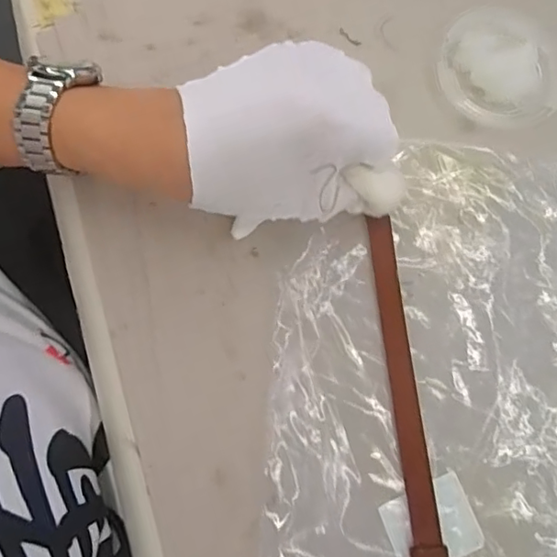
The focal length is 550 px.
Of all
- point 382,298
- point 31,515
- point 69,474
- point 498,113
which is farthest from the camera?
point 498,113

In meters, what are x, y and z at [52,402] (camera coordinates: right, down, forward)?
(-0.123, 0.065, 0.323)

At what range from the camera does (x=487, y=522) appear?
33.8 cm

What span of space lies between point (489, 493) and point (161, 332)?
213 millimetres

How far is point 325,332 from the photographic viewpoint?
35.6 centimetres

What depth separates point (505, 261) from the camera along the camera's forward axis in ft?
1.221

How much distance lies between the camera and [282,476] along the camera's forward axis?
0.327 m

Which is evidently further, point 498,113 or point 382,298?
point 498,113

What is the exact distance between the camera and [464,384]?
351 millimetres

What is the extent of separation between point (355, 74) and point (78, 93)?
0.159m

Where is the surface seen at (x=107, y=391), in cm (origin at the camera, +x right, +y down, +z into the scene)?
(-10.0, 6.3, 34.3)

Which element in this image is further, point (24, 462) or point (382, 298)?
point (382, 298)

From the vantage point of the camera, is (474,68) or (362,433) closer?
(362,433)

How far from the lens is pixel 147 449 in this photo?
0.332 metres

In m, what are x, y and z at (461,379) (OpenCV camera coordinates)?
(0.113, 0.060, 0.352)

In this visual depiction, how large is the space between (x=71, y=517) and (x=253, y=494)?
95mm

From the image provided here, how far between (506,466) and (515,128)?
23.3 centimetres

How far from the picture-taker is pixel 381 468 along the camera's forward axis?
1.113 ft

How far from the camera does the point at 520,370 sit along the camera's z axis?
0.355 metres

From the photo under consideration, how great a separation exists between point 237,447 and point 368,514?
3.23 inches

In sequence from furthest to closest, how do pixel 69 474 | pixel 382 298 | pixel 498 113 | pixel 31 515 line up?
pixel 498 113 > pixel 382 298 > pixel 69 474 > pixel 31 515

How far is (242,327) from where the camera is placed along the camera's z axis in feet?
1.159

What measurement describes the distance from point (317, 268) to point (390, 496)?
0.138 m
